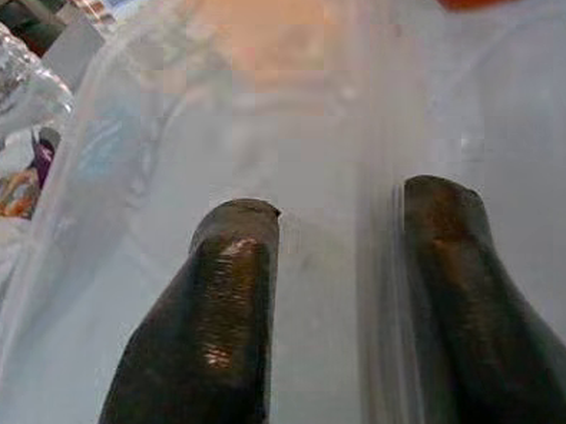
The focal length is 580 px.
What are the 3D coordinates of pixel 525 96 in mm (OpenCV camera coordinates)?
(74, -35, 176)

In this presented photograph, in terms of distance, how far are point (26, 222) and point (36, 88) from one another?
16.6 cm

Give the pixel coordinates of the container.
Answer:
(250, 56)

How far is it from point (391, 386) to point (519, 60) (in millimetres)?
141

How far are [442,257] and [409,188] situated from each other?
0.02 meters

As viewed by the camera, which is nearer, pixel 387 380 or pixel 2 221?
pixel 387 380

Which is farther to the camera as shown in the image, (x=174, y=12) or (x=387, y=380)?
(x=174, y=12)

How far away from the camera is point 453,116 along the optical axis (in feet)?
0.61

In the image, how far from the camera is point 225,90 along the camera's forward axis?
0.20 m

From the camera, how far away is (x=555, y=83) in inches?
6.77

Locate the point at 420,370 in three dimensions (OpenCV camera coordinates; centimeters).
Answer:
(1.7, 2.0, 7.3)

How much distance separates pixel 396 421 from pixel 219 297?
3.2cm

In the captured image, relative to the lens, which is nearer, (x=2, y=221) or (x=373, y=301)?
(x=373, y=301)

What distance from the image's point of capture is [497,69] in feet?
0.62

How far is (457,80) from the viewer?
196 millimetres

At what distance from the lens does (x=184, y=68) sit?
8.23 inches

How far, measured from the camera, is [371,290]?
98 millimetres

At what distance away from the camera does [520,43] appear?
0.19 meters
